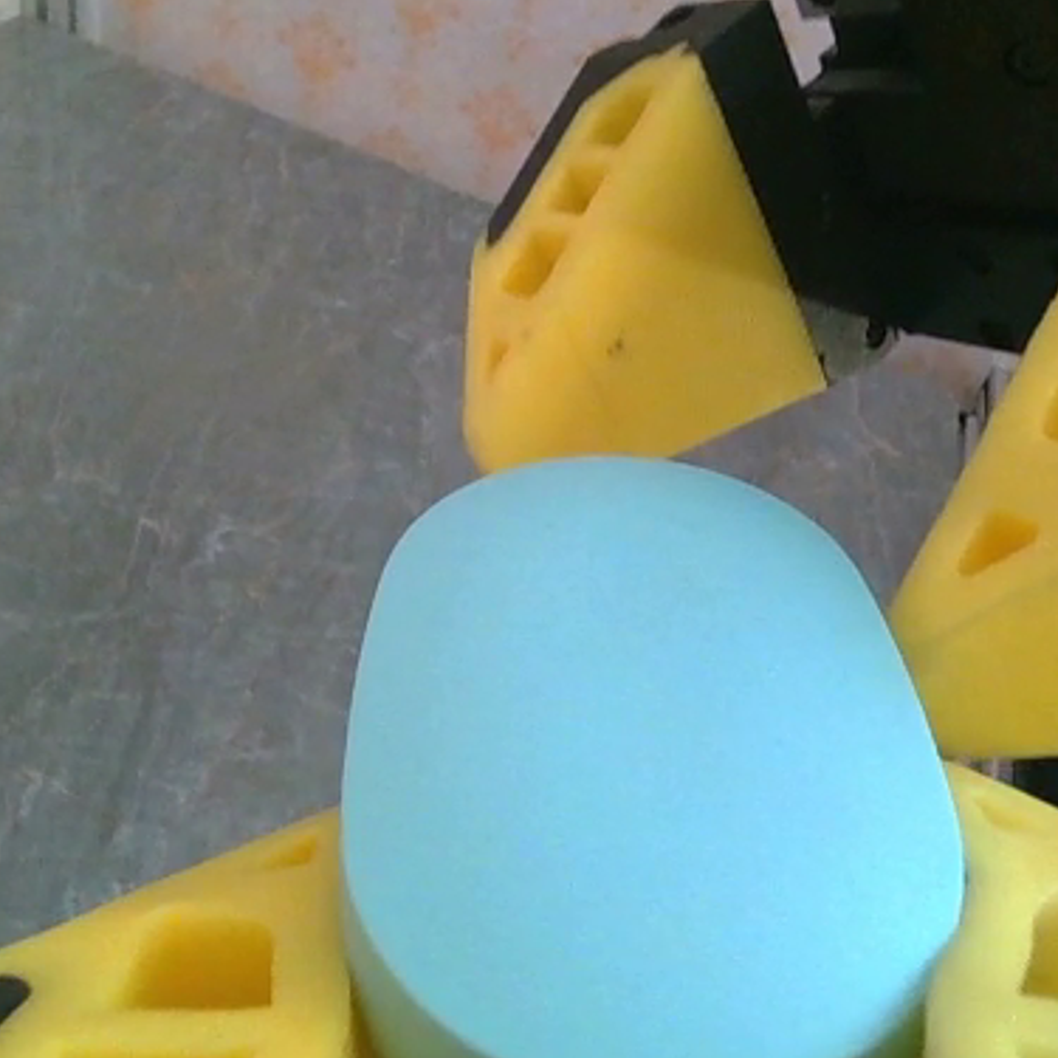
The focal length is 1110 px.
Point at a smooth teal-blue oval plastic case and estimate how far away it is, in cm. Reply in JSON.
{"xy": [653, 853], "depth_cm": 6.4}
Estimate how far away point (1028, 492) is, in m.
0.086
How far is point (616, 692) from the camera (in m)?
0.073
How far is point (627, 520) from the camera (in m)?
0.089
